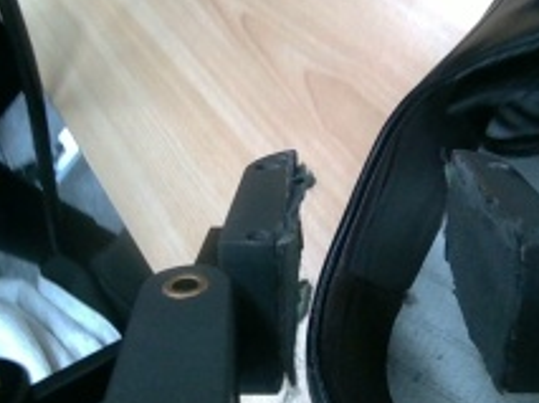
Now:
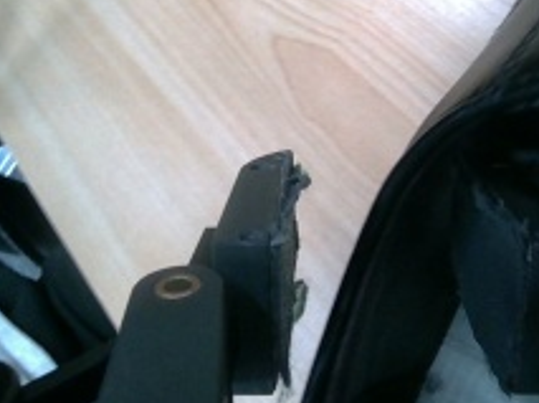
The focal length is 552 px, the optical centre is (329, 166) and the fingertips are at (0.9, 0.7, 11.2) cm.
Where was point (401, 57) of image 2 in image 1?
[398, 88]
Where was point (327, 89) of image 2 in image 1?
[344, 111]
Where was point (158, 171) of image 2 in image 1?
[210, 172]
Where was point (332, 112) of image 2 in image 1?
[347, 127]
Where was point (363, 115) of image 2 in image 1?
[369, 129]
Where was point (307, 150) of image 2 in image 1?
[327, 156]
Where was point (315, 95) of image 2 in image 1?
[335, 114]
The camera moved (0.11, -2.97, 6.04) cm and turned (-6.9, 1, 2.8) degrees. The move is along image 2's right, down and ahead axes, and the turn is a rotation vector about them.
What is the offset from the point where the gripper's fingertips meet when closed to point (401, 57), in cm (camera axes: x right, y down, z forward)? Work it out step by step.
Match in image 1: (398, 88)
Lens distortion: small
Corrected for the turn = (398, 88) rotated by (6.9, -1, -2.8) degrees = (384, 16)
Disparity in y = 16 - 57 = -41 px
Pixels from centre = 16 - 166 = -150 px
Depth = (focal length · move down - pixels from centre · move ahead) / disparity = (552 · (-2.97) - (-150) · 6.04) / (-41) = (-1639.44 - (-906)) / (-41) = -733.44 / (-41) = 17.9 cm
Right of the camera = (x - centre x) · depth / focal length = (401 - 329) · 17.9 / 552 = 2.3 cm
Down from the camera = (y - centre y) · depth / focal length = (57 - 166) · 17.9 / 552 = -3.5 cm
Offset = (right, down, depth) - fingertips = (2.3, -3.5, 17.9) - (0.9, 0.7, 11.2) = (1.4, -4.2, 6.7) cm
Between the fingers? no
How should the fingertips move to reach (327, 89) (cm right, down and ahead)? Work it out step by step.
Match in image 1: (344, 111)
Lens distortion: small
Corrected for the turn = (344, 111) rotated by (6.9, -1, -2.8) degrees = (330, 42)
Disparity in y = 42 - 89 = -47 px
Pixels from centre = 42 - 166 = -124 px
Depth = (focal length · move down - pixels from centre · move ahead) / disparity = (552 · (-2.97) - (-124) · 6.04) / (-47) = (-1639.44 - (-748.96)) / (-47) = -890.48 / (-47) = 18.9 cm
Right of the camera = (x - centre x) · depth / focal length = (327 - 329) · 18.9 / 552 = -0.1 cm
Down from the camera = (y - centre y) · depth / focal length = (89 - 166) · 18.9 / 552 = -2.6 cm
Offset = (right, down, depth) - fingertips = (-0.1, -2.6, 18.9) - (0.9, 0.7, 11.2) = (-1.0, -3.3, 7.7) cm
Between the fingers? no
